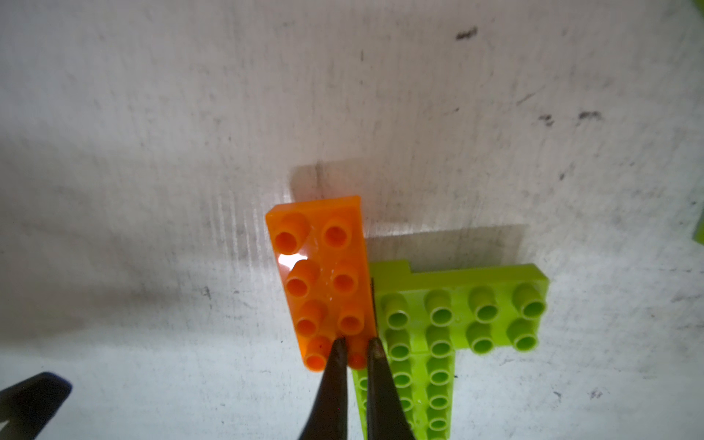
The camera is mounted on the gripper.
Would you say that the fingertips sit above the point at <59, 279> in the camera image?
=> No.
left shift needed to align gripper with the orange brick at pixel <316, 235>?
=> yes
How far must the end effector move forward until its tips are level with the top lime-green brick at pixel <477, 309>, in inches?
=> About 0.2 inches.
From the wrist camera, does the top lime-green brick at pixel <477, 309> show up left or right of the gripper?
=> My answer: right.
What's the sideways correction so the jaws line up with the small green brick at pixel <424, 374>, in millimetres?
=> Should be 31 millimetres right.
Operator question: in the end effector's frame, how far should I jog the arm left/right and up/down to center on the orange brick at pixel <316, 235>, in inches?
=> Move 0.5 inches left and 1.8 inches up.
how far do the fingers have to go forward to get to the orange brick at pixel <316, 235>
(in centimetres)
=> About 1.0 centimetres along the axis.
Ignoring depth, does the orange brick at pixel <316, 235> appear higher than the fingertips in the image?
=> Yes.
